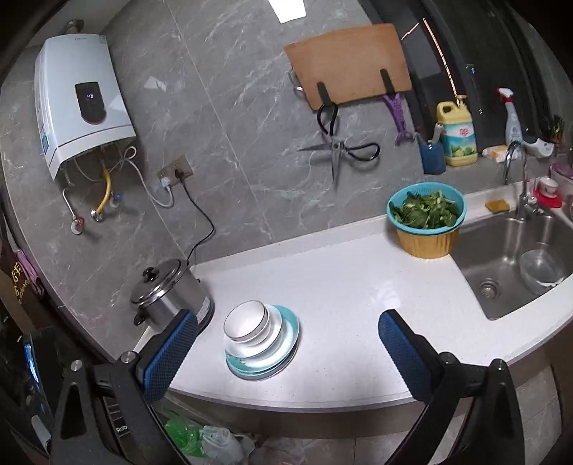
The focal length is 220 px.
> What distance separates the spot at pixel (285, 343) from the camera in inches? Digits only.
18.6
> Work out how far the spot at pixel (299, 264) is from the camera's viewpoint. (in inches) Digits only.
31.5
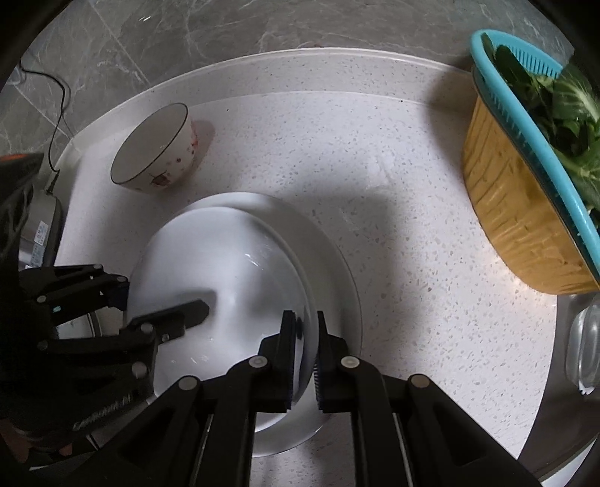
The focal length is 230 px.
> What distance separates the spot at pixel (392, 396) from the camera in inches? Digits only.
2.5
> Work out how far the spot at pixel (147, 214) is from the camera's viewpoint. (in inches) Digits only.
9.2
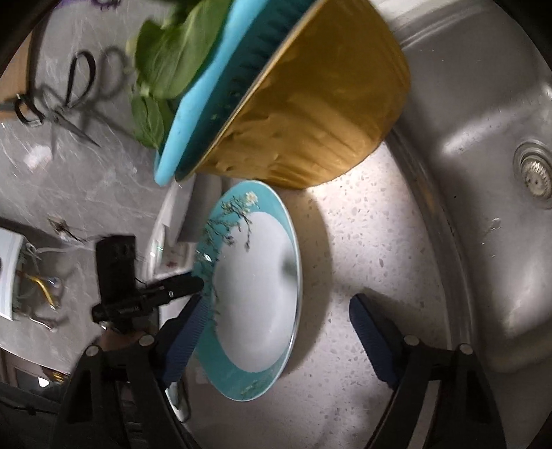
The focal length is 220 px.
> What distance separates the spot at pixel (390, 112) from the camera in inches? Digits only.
4.4
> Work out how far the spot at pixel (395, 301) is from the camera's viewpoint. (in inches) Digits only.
4.1
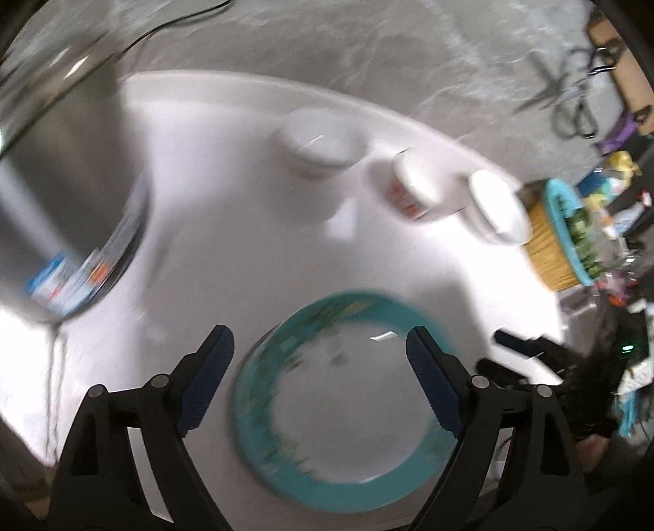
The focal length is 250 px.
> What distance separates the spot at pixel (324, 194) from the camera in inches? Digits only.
11.6
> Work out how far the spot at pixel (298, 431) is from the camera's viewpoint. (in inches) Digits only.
7.0
